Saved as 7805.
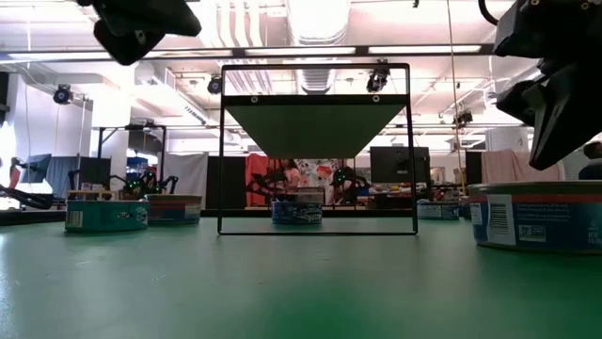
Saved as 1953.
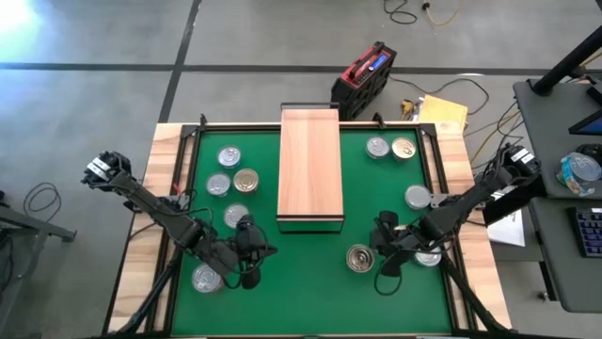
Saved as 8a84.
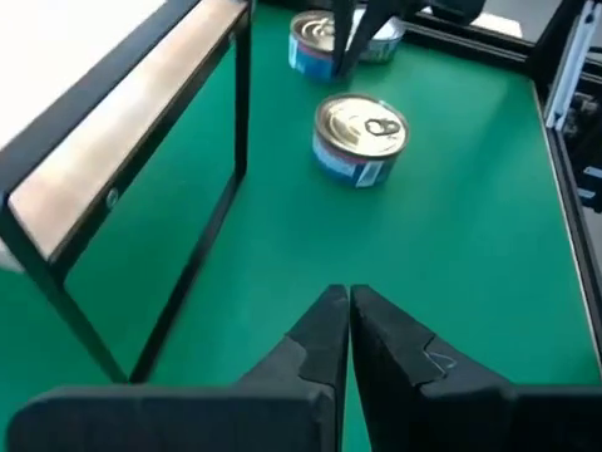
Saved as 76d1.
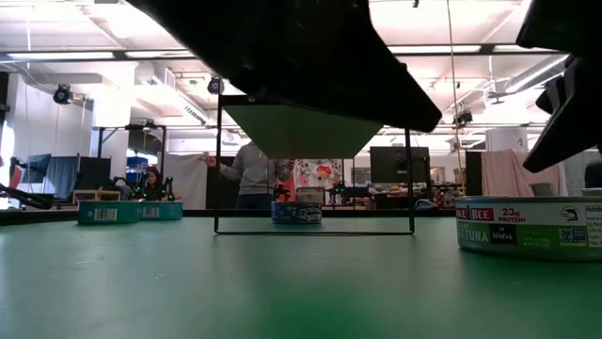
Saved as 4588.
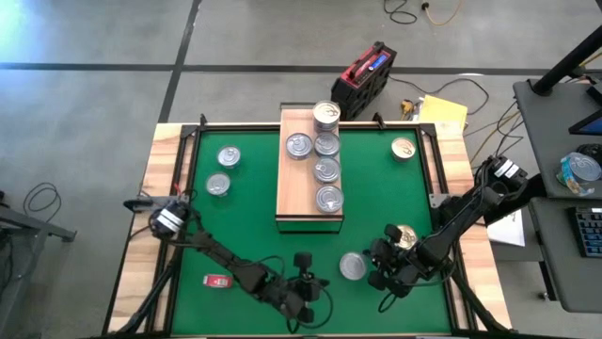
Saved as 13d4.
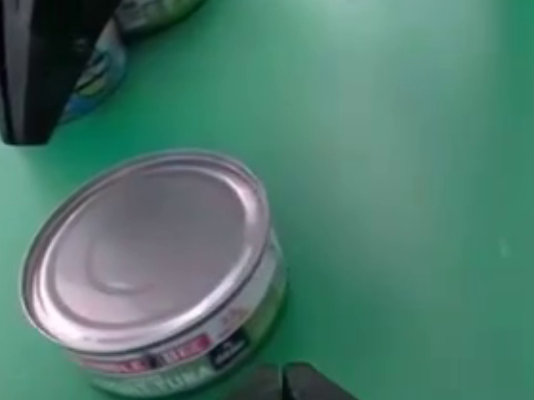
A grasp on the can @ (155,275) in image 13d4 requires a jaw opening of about three inches.
